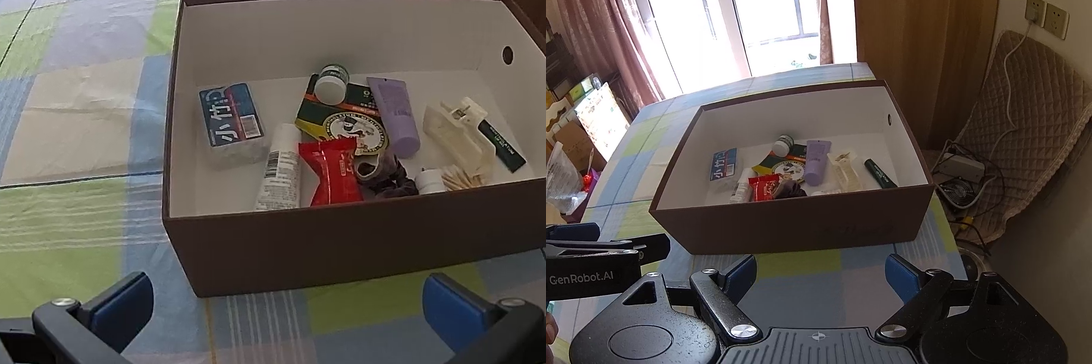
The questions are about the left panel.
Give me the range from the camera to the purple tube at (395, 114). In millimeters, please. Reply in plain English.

Its depth is about 421 millimetres.

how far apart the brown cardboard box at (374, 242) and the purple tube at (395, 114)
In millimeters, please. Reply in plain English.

roughly 176 millimetres

